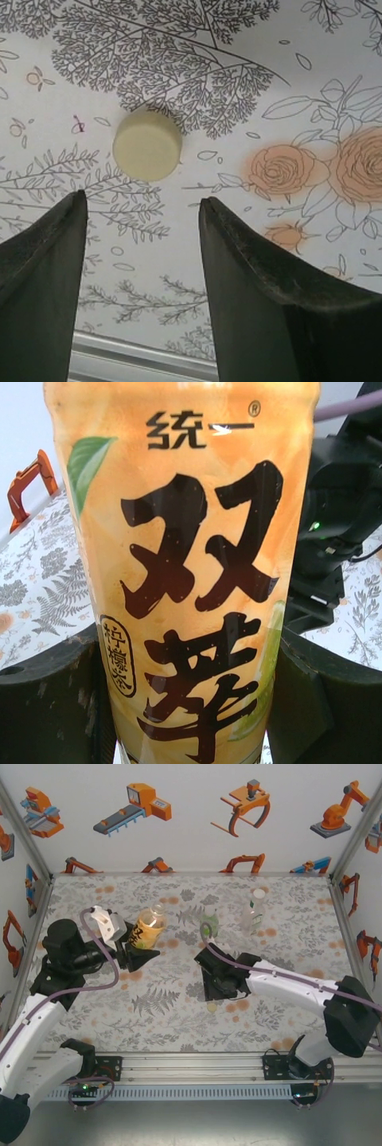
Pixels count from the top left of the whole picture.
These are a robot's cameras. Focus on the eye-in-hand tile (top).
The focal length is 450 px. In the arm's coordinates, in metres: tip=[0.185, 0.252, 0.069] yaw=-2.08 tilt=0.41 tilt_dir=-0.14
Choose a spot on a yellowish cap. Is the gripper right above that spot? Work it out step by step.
Yellowish cap: pixel (147, 145)
Going straight down, the gripper lands at: (161, 138)
Error right in the image ~ -0.006 m
Error up in the image ~ -0.003 m
Image right, in the arm's axes = (cos(yaw), sin(yaw)) = (cos(-2.08), sin(-2.08)) = (-0.487, -0.873)
Image up, in the arm's axes = (-sin(yaw), cos(yaw)) = (0.873, -0.487)
Move = error right * image right + error up * image up = -0.006 * (-0.487, -0.873) + (-0.003) * (0.873, -0.487) = (0.000, 0.007) m
New position = tip + move = (0.185, 0.252) + (0.000, 0.007) = (0.185, 0.259) m
Length of the move = sqrt(0.000**2 + 0.007**2) = 0.007 m
Lined up (within 0.02 m)? 0.007 < 0.02, so yes
